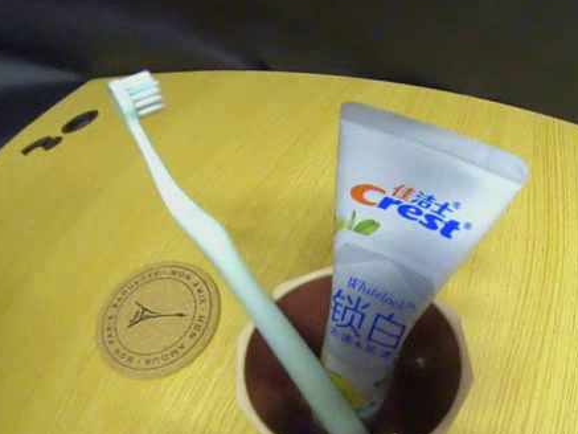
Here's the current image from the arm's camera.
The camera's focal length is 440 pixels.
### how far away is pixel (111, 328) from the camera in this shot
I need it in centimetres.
The camera is 26.6 centimetres from pixel (111, 328).

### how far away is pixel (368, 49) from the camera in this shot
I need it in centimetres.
The camera is 43.6 centimetres from pixel (368, 49).

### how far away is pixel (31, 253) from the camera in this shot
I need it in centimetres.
The camera is 35.2 centimetres from pixel (31, 253).

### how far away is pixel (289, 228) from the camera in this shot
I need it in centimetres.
The camera is 30.9 centimetres from pixel (289, 228).

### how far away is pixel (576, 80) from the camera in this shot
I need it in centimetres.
The camera is 33.2 centimetres from pixel (576, 80).

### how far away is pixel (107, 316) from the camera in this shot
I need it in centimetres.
The camera is 27.4 centimetres from pixel (107, 316).

